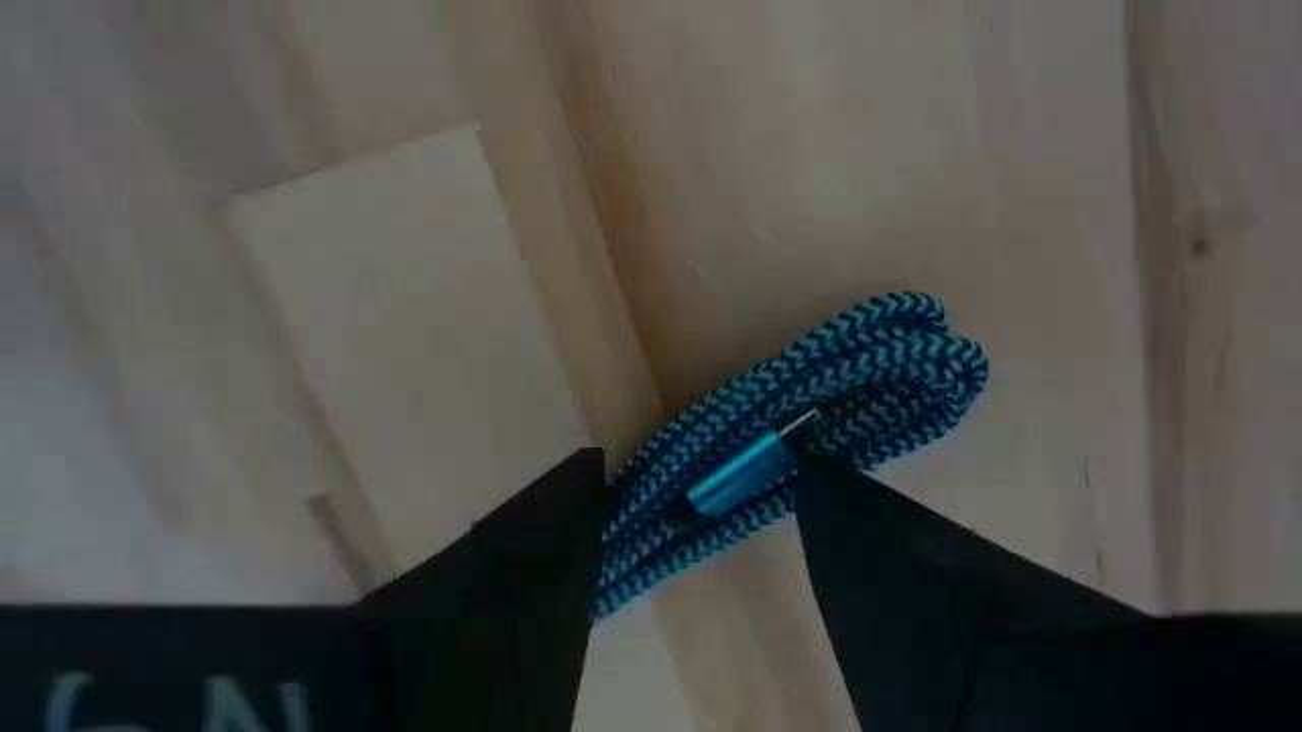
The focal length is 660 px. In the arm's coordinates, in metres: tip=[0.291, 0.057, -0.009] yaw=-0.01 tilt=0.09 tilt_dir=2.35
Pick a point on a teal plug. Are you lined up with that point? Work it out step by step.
Teal plug: at (723, 489)
Spot straight below the gripper: (716, 487)
Error right in the picture ≈ 0.001 m
Error up in the picture ≈ 0.004 m
Picture right, in the arm's axes = (cos(yaw), sin(yaw)) = (cos(-0.01), sin(-0.01)) = (1.000, -0.010)
Picture up, in the arm's axes = (-sin(yaw), cos(yaw)) = (0.010, 1.000)
Move = error right * picture right + error up * picture up = 0.001 * (1.000, -0.010) + 0.004 * (0.010, 1.000) = (0.001, 0.004) m
Target = tip + move = (0.291, 0.057) + (0.001, 0.004) = (0.292, 0.061) m
Distance to move = sqrt(0.001^2 + 0.004^2) = 0.004 m
Lined up (within 0.02 m)? 0.004 < 0.02, so yes
